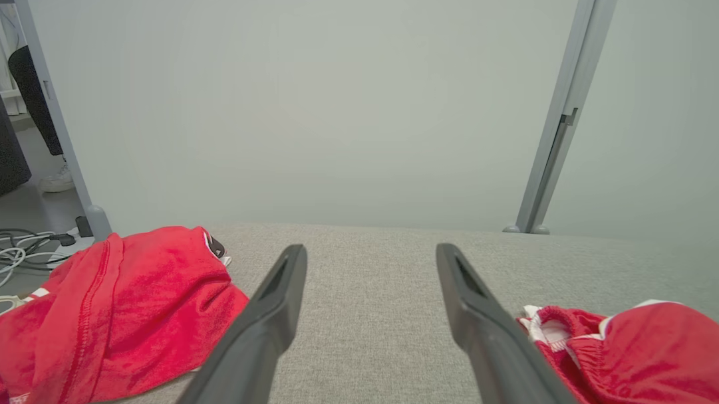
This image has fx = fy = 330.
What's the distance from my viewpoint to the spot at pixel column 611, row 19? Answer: about 0.572 metres
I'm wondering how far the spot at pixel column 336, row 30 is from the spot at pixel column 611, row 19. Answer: about 0.494 metres
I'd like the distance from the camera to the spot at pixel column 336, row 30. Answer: about 0.606 metres
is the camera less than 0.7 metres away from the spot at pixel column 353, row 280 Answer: yes
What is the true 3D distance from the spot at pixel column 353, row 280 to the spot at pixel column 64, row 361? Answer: about 0.215 metres
